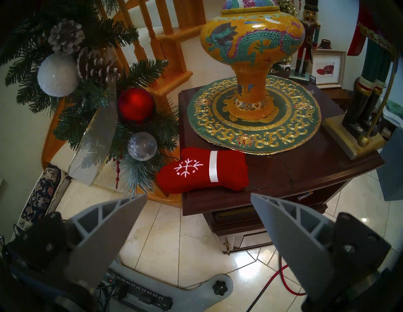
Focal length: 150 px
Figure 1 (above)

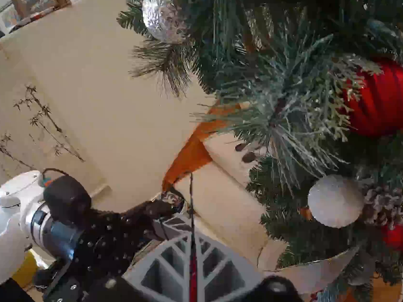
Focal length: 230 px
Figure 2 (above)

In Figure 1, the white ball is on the left.
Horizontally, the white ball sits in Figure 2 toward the right.
